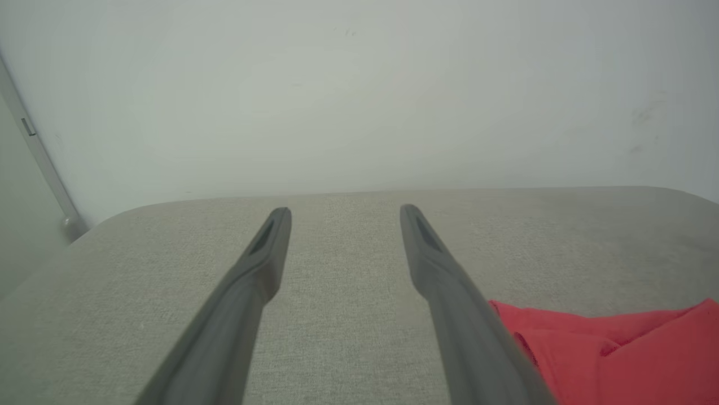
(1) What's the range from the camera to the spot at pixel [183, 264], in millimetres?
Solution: 306 mm, roughly.
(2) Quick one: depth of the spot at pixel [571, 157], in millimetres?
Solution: About 687 mm.
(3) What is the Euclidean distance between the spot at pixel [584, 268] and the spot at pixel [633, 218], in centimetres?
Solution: It comes to 19.2 cm.
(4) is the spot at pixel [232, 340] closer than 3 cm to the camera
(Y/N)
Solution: N
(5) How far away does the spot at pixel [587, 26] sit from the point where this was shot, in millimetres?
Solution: 537 mm.
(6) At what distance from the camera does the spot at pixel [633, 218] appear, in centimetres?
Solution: Around 39.3 cm.
